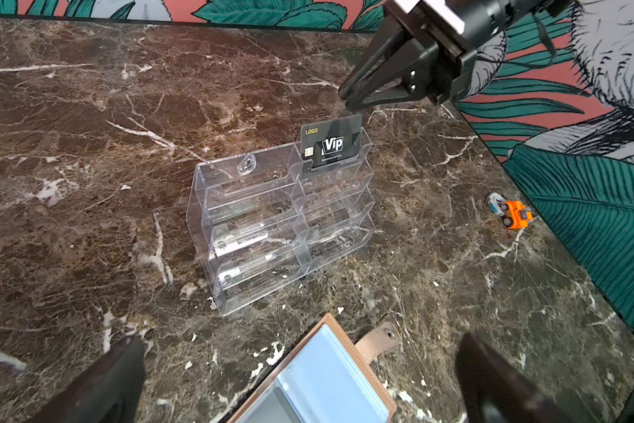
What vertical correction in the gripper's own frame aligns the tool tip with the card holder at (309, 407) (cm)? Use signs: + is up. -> -21.5
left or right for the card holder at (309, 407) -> right
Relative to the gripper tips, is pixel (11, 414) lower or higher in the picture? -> lower
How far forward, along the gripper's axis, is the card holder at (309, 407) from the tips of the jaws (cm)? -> 10.1
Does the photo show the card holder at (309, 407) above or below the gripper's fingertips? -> below
